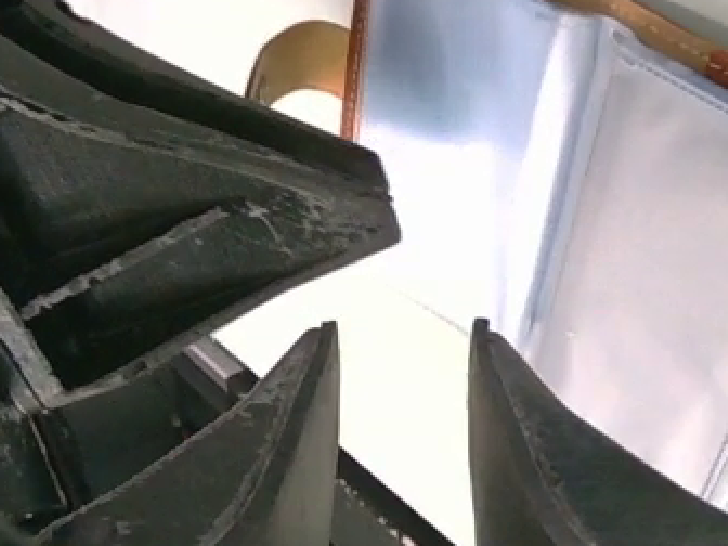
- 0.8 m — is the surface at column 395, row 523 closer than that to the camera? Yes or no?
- yes
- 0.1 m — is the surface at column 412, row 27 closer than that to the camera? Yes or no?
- no
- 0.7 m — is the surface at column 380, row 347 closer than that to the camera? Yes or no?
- yes
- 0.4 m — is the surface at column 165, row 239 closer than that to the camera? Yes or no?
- yes
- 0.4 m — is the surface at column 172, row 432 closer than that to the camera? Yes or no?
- no
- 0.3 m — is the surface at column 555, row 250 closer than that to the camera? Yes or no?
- yes
